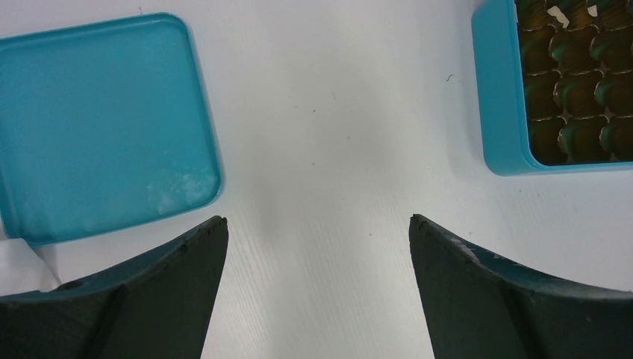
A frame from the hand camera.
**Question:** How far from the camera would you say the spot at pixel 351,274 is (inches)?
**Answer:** 12.1

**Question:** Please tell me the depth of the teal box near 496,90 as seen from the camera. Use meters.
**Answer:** 0.302

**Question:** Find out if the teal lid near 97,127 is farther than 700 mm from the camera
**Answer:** no

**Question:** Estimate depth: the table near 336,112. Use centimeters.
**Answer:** 31.6

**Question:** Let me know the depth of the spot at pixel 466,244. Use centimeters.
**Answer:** 10.5

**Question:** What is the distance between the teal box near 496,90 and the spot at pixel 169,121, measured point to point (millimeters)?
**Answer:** 309

